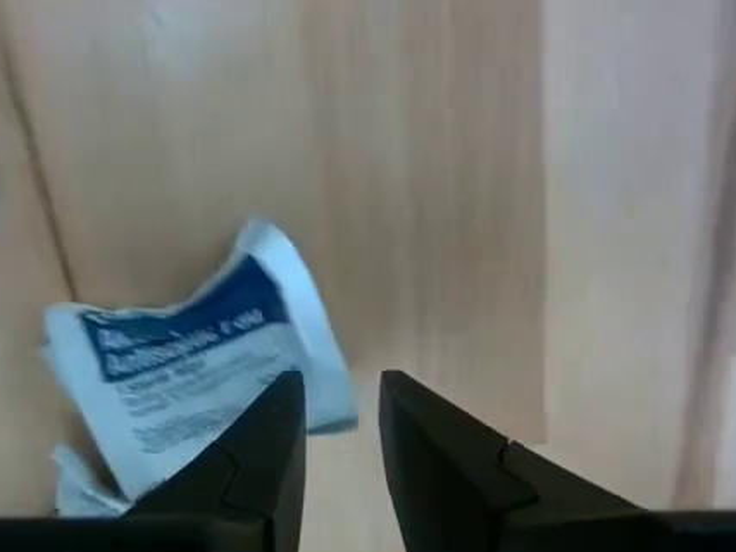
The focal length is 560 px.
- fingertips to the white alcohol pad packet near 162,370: 37 mm
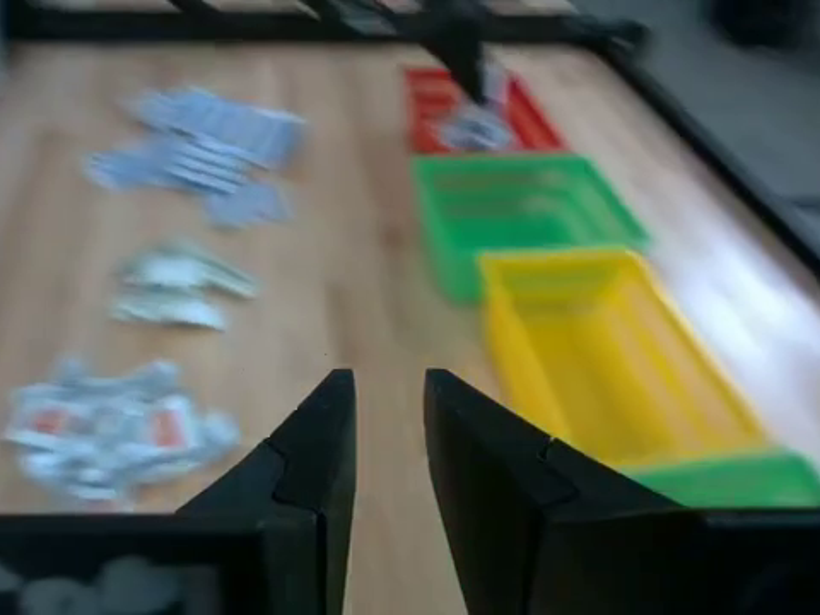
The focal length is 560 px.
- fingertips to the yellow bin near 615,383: 312 mm
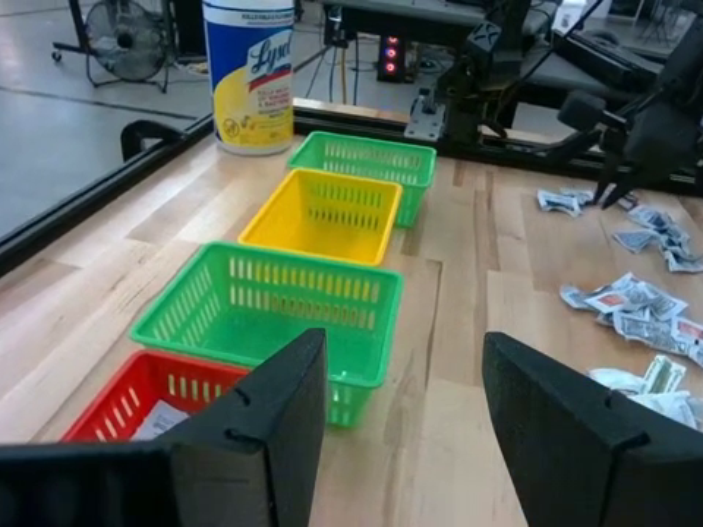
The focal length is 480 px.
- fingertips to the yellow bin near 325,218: 402 mm
